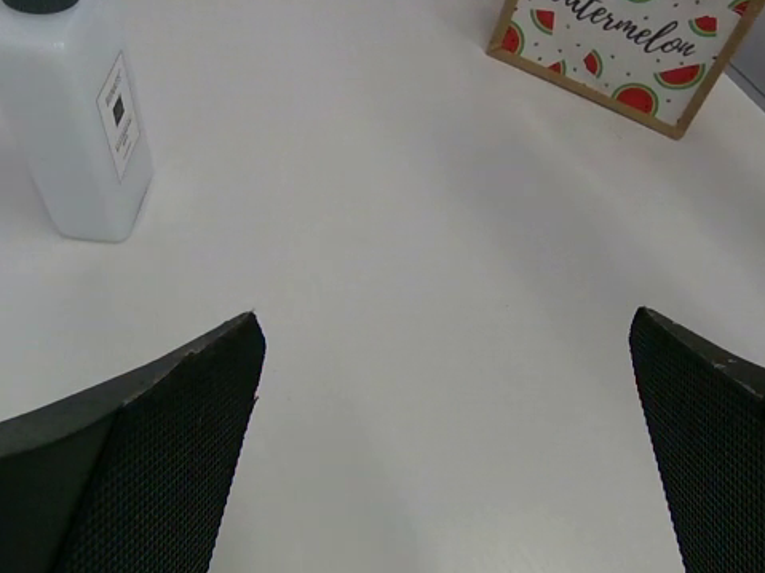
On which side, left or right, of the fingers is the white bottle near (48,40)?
left
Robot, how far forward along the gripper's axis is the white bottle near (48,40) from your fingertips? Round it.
7 inches
